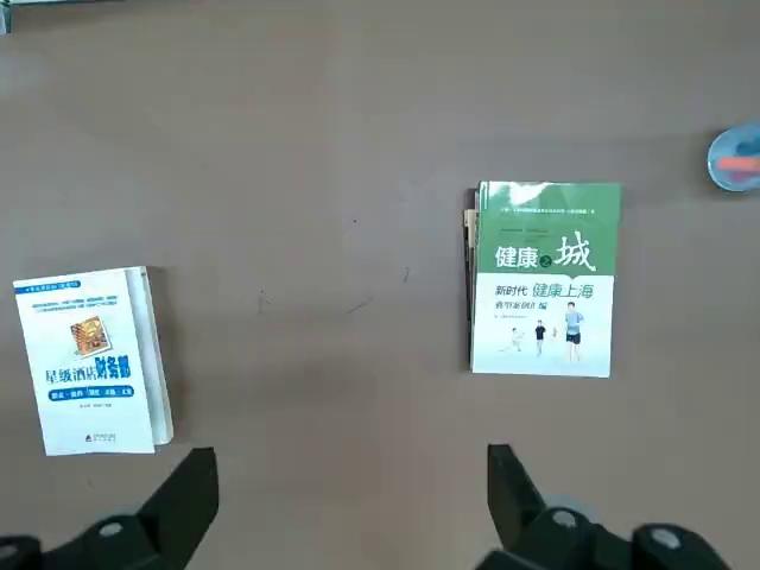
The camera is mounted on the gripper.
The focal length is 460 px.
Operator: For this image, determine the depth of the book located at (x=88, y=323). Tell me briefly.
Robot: Measured from the camera, the book located at (x=88, y=323) is 580 mm away.
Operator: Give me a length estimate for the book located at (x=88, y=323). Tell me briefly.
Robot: Physically, the book located at (x=88, y=323) is about 234 mm in length.
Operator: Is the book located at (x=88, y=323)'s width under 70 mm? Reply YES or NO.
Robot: NO.
